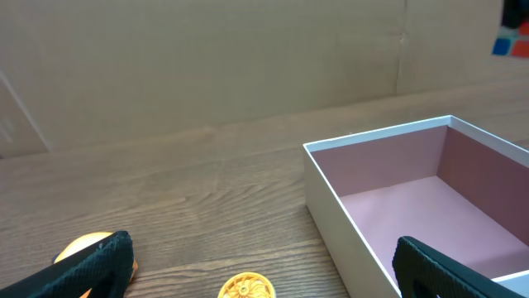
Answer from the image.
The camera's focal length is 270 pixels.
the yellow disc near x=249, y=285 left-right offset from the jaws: 1.4 centimeters left
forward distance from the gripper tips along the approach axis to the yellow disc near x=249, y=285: 9.1 centimeters
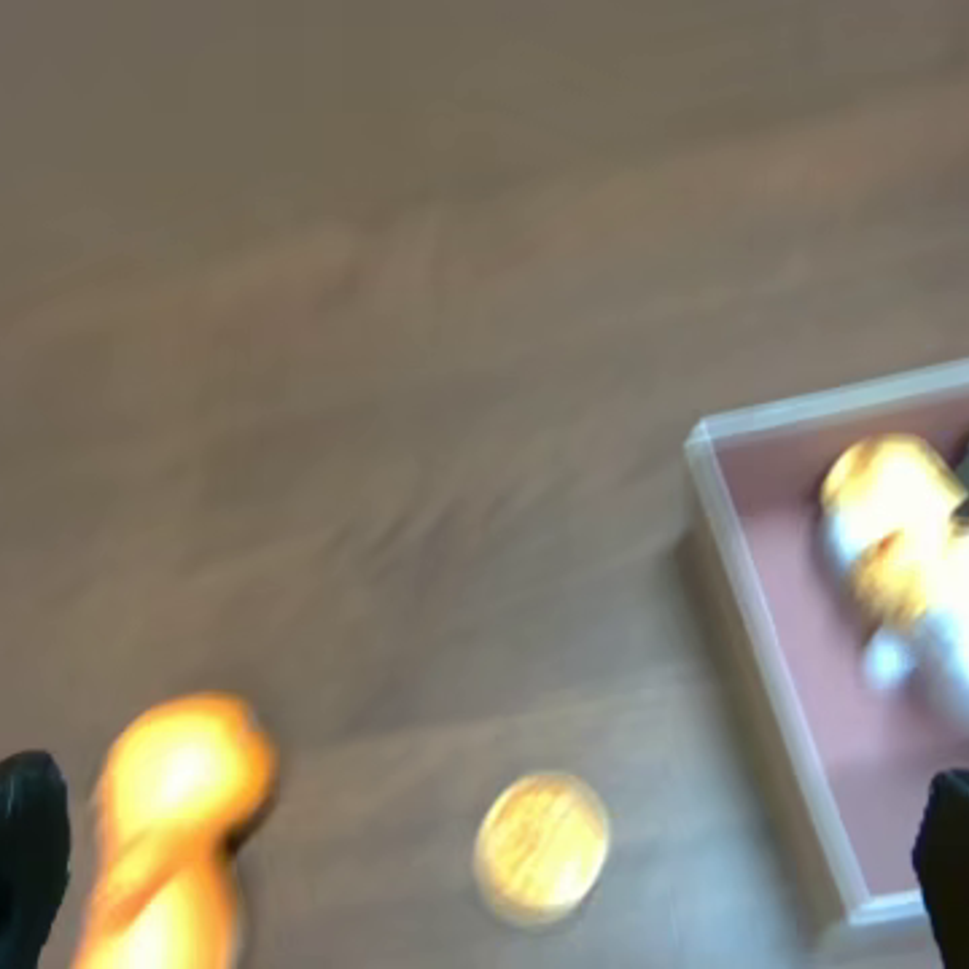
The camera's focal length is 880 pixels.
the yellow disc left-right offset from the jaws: 1.7 centimeters right
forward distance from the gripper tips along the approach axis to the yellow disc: 18.3 centimeters
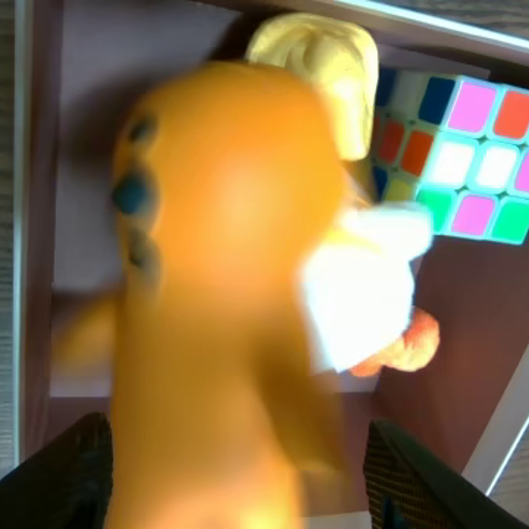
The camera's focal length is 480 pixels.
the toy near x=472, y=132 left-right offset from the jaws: 8.1 centimeters right
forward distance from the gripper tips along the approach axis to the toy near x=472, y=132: 9.9 centimeters
